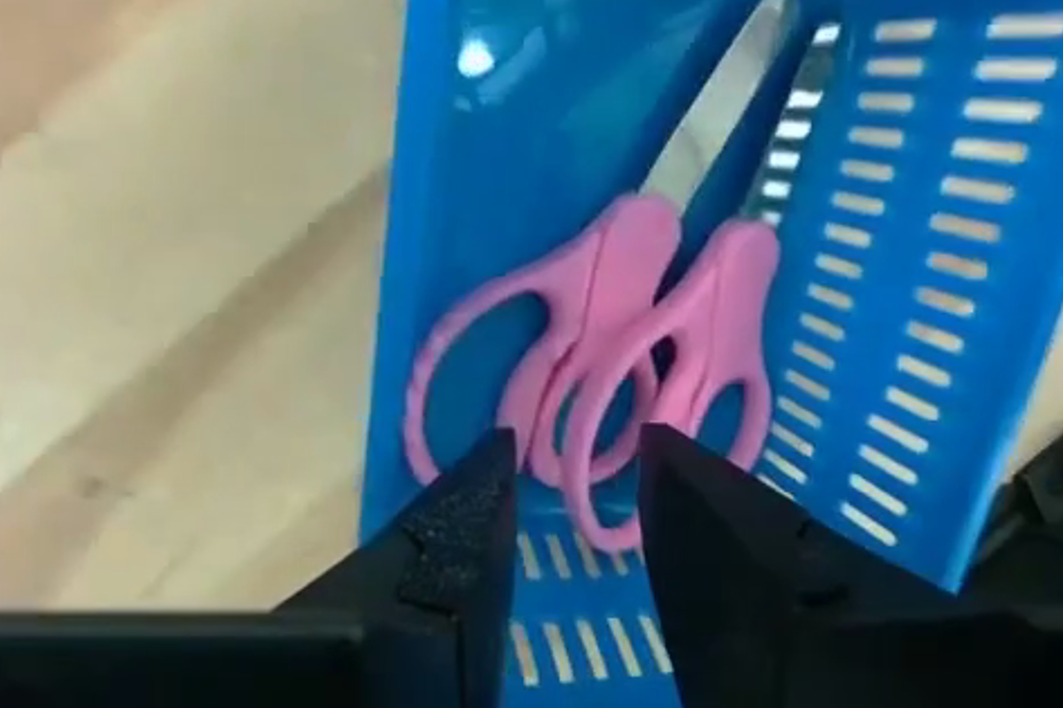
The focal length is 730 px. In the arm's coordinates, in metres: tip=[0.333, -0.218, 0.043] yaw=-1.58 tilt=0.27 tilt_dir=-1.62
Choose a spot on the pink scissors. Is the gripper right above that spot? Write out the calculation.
Pink scissors: pixel (598, 277)
Spot straight below the gripper: (493, 330)
Error right in the image ≈ 0.020 m
Error up in the image ≈ 0.013 m
Image right, in the arm's axes = (cos(yaw), sin(yaw)) = (cos(-1.58), sin(-1.58)) = (-0.009, -1.000)
Image up, in the arm's axes = (-sin(yaw), cos(yaw)) = (1.000, -0.009)
Move = error right × image right + error up × image up = 0.020 × (-0.009, -1.000) + 0.013 × (1.000, -0.009) = (0.013, -0.020) m
Goal = tip + move = (0.333, -0.218) + (0.013, -0.020) = (0.346, -0.238) m
Length of the move = √(0.013² + (-0.020)²) = 0.024 m
Lined up (within 0.02 m)? 0.024 ≥ 0.02, so no
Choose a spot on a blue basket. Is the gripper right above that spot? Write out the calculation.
Blue basket: pixel (578, 10)
Spot straight below the gripper: (493, 330)
Error right in the image ≈ 0.018 m
Error up in the image ≈ 0.065 m
Image right, in the arm's axes = (cos(yaw), sin(yaw)) = (cos(-1.58), sin(-1.58)) = (-0.009, -1.000)
Image up, in the arm's axes = (-sin(yaw), cos(yaw)) = (1.000, -0.009)
Move = error right × image right + error up × image up = 0.018 × (-0.009, -1.000) + 0.065 × (1.000, -0.009) = (0.065, -0.019) m
Goal = tip + move = (0.333, -0.218) + (0.065, -0.019) = (0.398, -0.237) m
Length of the move = √(0.065² + (-0.019)²) = 0.068 m
Lined up (within 0.02 m)? 0.068 ≥ 0.02, so no
